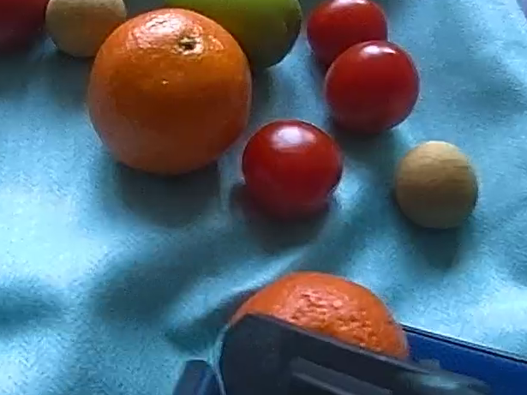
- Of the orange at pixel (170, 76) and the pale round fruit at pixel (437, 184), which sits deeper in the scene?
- The pale round fruit.
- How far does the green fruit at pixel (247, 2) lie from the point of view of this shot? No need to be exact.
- 15 cm.
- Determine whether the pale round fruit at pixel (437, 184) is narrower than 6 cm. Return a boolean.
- True
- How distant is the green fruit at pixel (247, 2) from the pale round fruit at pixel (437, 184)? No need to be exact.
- 8 cm.
